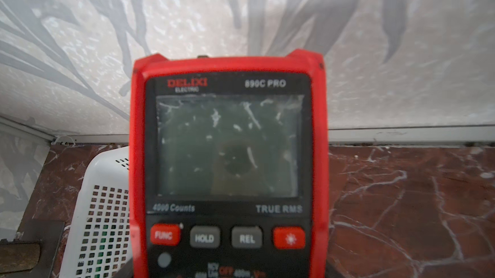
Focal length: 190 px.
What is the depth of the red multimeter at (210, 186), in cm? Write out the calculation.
Physical span ≈ 7.6 cm
Edges: (129, 186), (328, 186)
Apparent span = 328 − 129 = 199 px
Depth = focal length × physical span ÷ apparent span = 190 × 7.6 ÷ 199 = 7.3 cm
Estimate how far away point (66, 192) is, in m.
0.497
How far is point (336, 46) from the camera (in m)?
0.204
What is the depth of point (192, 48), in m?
0.232
